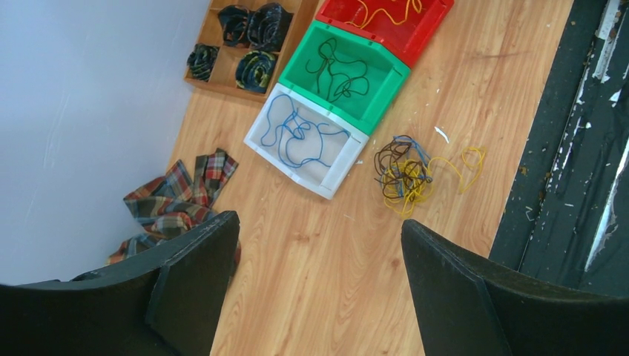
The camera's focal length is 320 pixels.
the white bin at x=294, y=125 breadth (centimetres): 11.9
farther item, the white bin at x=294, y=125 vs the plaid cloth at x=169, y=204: plaid cloth
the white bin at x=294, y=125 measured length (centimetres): 18.5
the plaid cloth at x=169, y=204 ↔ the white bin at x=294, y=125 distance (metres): 0.339
